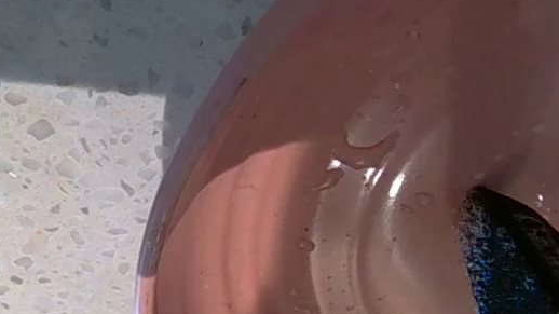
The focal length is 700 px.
I'd like the distance from the camera to the point at (200, 38). -> around 11.5 cm
what depth is the point at (534, 181) at -> around 13.4 cm
Estimate how far from the lens the point at (220, 282) is. -> around 13.2 cm
